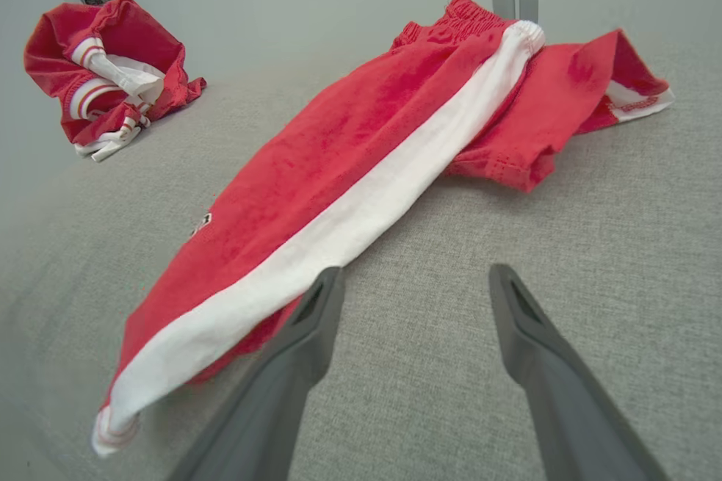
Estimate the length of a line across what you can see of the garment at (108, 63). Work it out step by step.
True size ≈ 15.2 cm
Edges: (55, 97), (164, 29)
Size in pixels = sqrt((164 - 55)^2 + (97 - 29)^2) = 128 px
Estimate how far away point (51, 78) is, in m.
0.376
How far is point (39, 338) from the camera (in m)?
0.240
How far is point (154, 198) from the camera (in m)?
0.298
